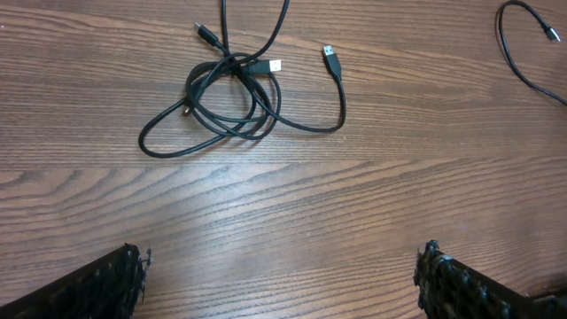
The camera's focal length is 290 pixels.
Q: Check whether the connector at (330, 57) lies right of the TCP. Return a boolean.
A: True
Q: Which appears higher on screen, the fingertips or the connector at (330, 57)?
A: The connector at (330, 57)
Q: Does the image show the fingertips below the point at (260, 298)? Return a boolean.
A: False
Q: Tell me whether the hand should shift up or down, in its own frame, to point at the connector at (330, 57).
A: Up
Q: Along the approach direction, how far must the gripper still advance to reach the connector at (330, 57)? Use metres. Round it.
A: 0.32 m
